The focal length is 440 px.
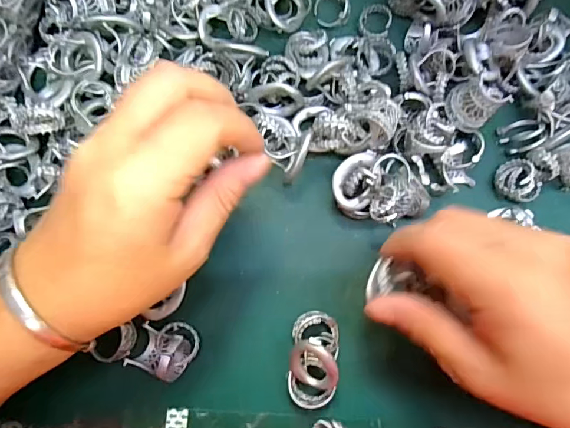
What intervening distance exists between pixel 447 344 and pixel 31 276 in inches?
6.78

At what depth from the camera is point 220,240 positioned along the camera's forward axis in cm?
28.4

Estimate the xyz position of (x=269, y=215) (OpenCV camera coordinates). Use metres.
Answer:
(-0.010, 0.001, 0.284)

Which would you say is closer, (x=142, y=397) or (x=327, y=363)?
(x=327, y=363)

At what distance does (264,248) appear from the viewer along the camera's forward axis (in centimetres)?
28.0

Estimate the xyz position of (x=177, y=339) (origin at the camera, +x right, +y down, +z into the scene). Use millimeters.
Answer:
(-61, 72, 254)

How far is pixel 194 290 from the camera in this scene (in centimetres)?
27.6

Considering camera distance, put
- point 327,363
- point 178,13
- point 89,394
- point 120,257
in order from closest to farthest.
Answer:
point 120,257 < point 327,363 < point 89,394 < point 178,13

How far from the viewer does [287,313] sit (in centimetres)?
27.3

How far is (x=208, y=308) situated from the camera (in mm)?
275

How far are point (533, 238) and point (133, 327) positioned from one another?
0.726ft

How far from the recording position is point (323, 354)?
0.238m

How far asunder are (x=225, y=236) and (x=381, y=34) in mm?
172

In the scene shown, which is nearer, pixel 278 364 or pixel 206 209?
pixel 206 209

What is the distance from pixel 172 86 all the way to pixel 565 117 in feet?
0.766

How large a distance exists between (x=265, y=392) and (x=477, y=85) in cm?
22.3

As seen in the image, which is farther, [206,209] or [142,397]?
[142,397]

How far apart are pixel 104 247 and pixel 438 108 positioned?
21.1cm

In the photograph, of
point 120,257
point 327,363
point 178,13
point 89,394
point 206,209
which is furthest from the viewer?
point 178,13

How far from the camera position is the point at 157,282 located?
0.185 m

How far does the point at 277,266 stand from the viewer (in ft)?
0.910

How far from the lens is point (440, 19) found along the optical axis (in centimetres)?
28.4

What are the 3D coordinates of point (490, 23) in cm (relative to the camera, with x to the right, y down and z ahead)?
(13.3, -12.3, 28.2)
